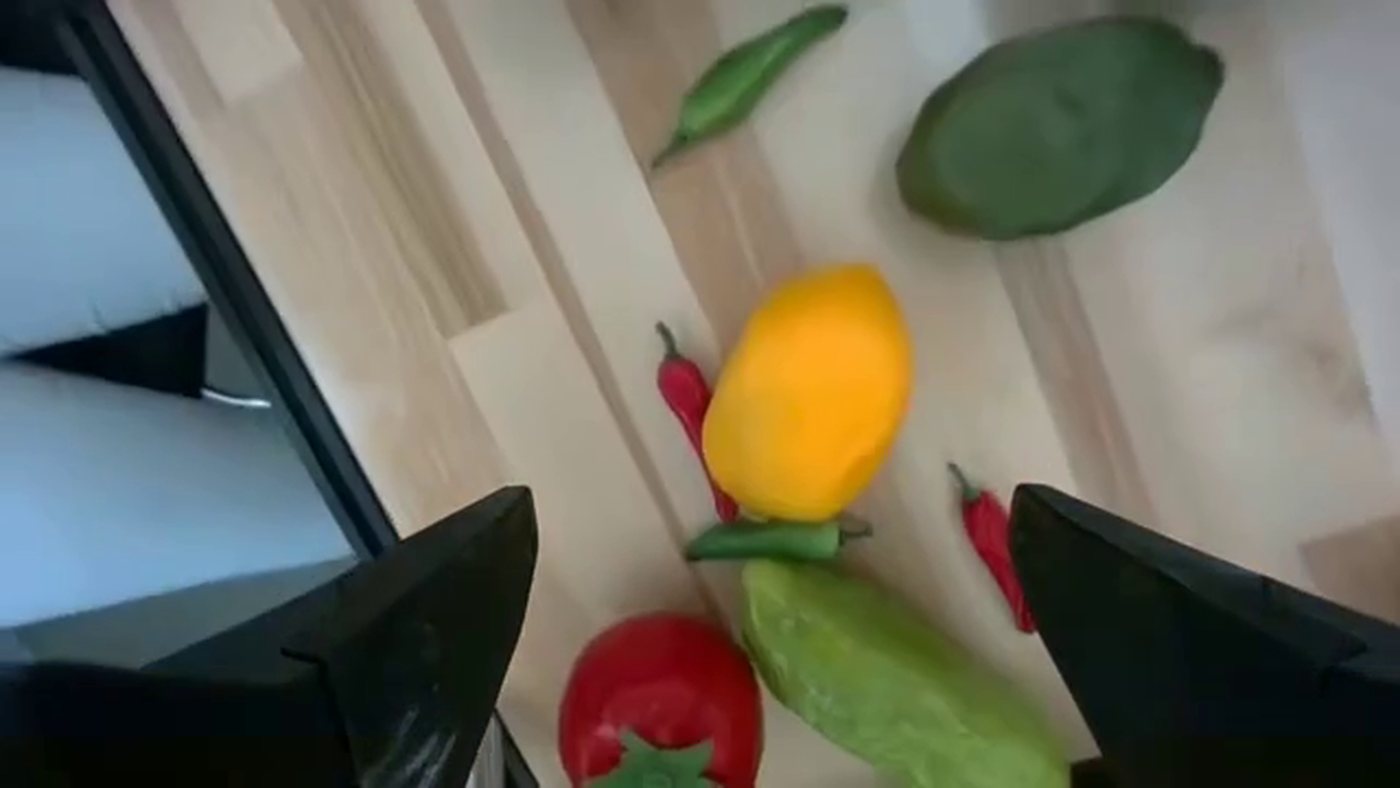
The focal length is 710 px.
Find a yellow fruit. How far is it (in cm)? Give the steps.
Pixel: (808, 395)
Edge pixels: (757, 512), (873, 267)
Span in pixels = √((873 - 757)² + (512 - 267)²) = 271 px
Physical span ≈ 7.5 cm
Depth = focal length · physical span / span in pixels = 710 · 7.5 / 271 = 19.6 cm
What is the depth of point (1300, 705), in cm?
6.0
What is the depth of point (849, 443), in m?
0.187
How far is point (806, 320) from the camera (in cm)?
18.6
